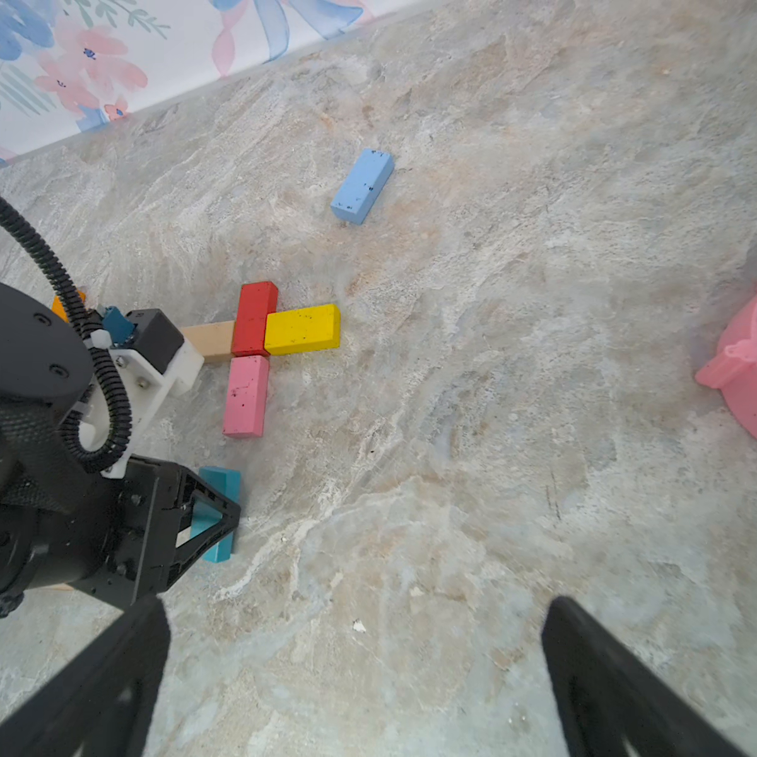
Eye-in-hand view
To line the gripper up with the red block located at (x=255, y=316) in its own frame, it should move 0.092 metres left and 0.030 metres down.
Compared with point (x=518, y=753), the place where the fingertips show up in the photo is higher.
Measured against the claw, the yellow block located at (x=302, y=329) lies left.
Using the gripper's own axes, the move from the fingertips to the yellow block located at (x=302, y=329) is 0.049 metres left, 0.033 metres down and 0.261 metres forward.
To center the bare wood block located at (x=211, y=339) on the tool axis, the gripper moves 0.132 metres left and 0.049 metres down.
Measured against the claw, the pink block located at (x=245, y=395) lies left.
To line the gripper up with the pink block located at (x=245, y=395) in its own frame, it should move 0.094 metres left and 0.076 metres down.
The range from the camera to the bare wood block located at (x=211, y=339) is 0.370 metres.
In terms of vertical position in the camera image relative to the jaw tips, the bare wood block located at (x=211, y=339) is further up.
